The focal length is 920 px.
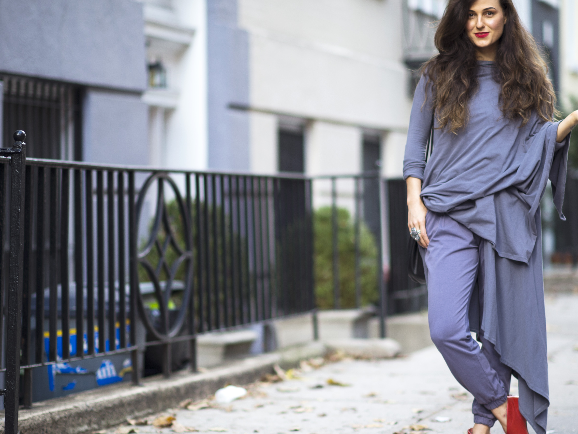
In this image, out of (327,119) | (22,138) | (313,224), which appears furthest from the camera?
(327,119)

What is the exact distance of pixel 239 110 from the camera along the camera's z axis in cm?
861

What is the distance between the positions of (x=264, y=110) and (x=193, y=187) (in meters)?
3.41

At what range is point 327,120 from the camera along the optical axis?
10159 mm

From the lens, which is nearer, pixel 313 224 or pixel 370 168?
pixel 313 224

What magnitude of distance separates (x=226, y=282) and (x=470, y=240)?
2.42 meters

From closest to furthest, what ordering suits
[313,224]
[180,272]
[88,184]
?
[88,184]
[180,272]
[313,224]

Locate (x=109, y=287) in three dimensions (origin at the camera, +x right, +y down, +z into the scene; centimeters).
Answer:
(-92, 36, 469)

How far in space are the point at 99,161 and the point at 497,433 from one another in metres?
3.71

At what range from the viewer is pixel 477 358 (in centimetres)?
355

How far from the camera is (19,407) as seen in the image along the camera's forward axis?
13.8 feet

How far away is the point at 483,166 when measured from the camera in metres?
3.70

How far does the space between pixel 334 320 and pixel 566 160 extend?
4072mm

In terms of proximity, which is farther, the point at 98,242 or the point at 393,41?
the point at 393,41

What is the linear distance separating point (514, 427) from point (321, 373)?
2.77 m

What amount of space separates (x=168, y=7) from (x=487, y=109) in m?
5.21

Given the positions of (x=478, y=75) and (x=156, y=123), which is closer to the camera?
(x=478, y=75)

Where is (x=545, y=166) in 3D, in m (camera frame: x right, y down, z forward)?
(1.03, -0.20, 3.71)

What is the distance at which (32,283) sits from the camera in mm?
4653

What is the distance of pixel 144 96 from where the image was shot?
7693mm

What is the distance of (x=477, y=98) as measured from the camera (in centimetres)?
376

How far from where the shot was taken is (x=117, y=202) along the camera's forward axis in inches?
188

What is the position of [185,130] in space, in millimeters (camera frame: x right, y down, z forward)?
(-959, -798, 8467)
